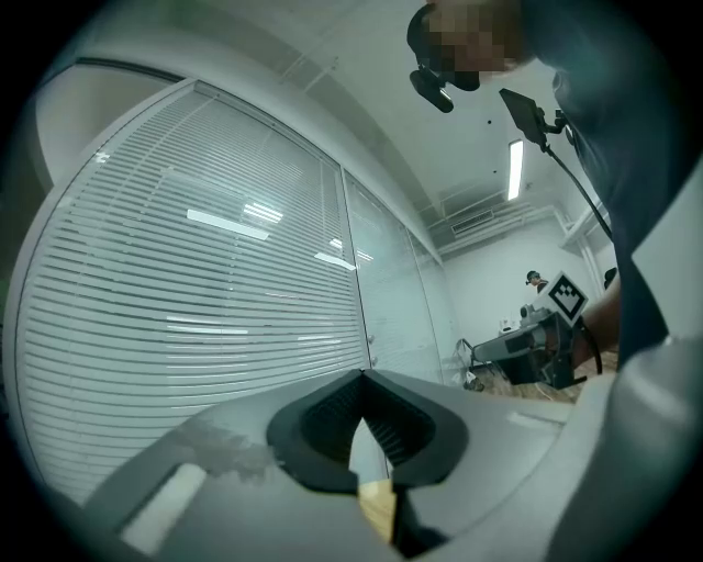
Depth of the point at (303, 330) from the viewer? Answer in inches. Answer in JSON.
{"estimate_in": 20.9}
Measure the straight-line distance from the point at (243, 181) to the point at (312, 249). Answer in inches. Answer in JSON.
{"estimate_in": 15.5}
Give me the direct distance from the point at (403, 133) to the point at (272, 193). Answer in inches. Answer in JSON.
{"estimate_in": 83.5}
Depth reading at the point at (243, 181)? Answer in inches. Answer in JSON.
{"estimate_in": 20.1}
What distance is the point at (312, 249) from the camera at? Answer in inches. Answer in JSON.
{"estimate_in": 26.9}
